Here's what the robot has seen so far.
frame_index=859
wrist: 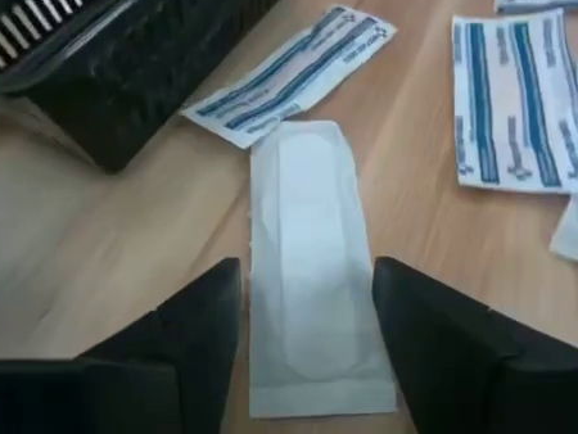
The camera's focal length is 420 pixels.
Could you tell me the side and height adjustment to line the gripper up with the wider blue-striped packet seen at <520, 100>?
right 3.0 in, up 1.6 in
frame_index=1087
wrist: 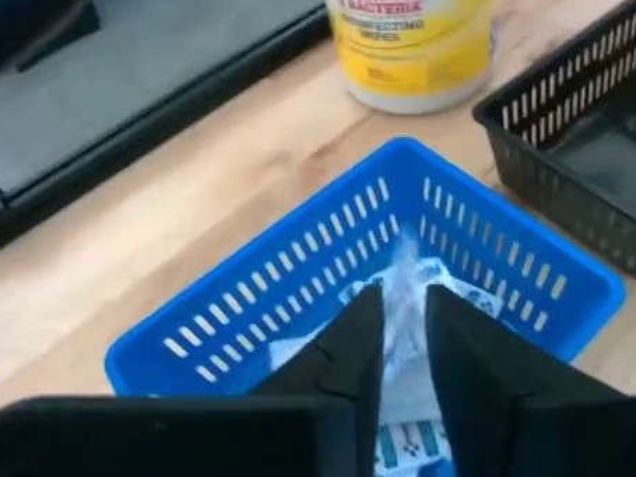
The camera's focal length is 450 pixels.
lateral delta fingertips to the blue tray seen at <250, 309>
left 2.4 in
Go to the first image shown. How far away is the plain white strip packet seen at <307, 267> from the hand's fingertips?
0.4 in
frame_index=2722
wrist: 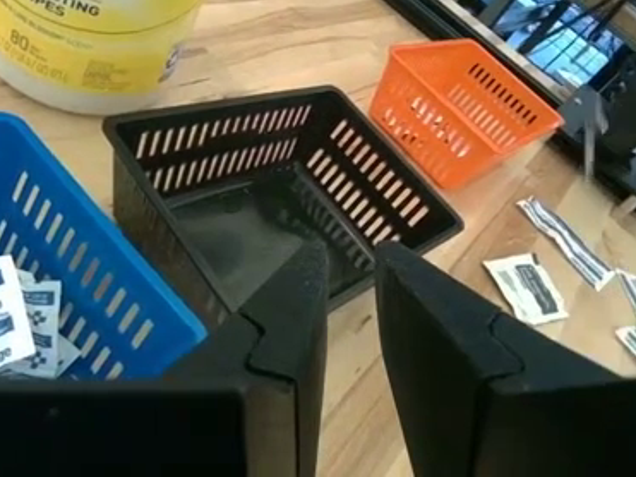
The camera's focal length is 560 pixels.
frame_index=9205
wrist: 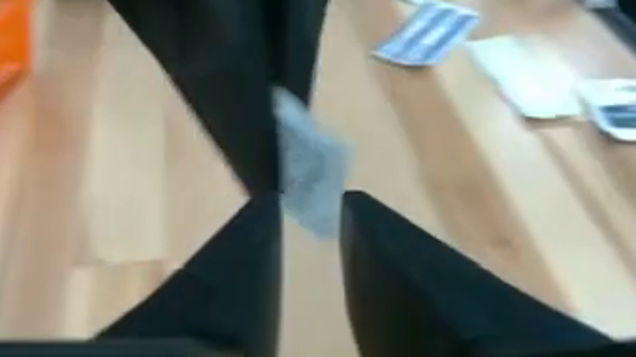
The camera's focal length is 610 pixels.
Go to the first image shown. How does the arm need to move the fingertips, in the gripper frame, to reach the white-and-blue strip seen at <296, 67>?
left 0.0 in, up 2.0 in, forward 3.2 in
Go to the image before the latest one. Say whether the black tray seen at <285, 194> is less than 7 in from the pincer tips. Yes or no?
no
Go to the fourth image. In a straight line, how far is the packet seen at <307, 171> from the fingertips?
1.9 in
